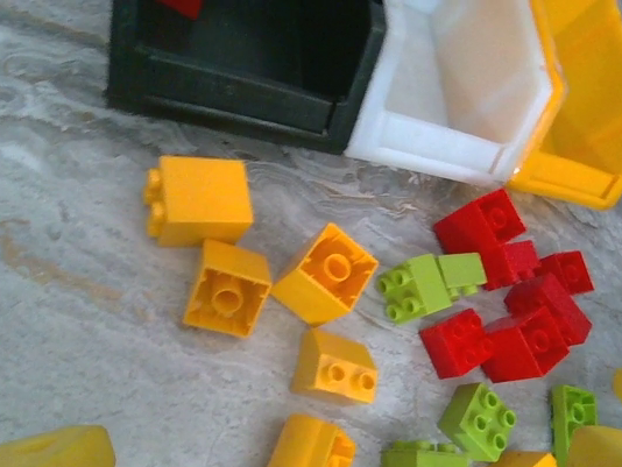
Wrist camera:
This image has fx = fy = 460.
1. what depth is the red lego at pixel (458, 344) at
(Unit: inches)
The red lego at pixel (458, 344) appears at a camera distance of 10.2 in.
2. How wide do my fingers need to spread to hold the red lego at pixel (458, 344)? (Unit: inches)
The real width of the red lego at pixel (458, 344) is roughly 1.4 in.
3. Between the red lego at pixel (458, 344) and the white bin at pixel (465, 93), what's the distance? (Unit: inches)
The estimated distance from the white bin at pixel (465, 93) to the red lego at pixel (458, 344) is 7.4 in.
